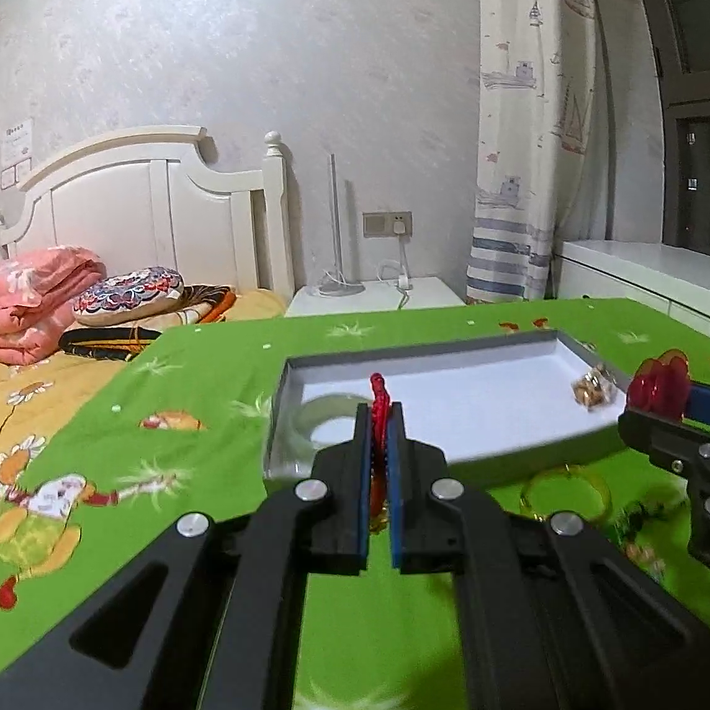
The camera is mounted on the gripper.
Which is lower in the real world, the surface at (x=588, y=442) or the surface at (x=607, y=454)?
Of the surface at (x=588, y=442) and the surface at (x=607, y=454), the surface at (x=607, y=454) is lower.

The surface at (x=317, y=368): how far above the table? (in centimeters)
Relative to the table, the height of the surface at (x=317, y=368) is 1.8 cm.

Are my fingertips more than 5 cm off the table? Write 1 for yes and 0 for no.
1

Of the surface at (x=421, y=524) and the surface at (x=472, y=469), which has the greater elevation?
Of the surface at (x=421, y=524) and the surface at (x=472, y=469), the surface at (x=421, y=524) is higher.

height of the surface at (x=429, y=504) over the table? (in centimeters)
The surface at (x=429, y=504) is 12.1 cm above the table.

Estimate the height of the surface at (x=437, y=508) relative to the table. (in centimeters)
Measured up from the table, the surface at (x=437, y=508) is at 12.1 cm.

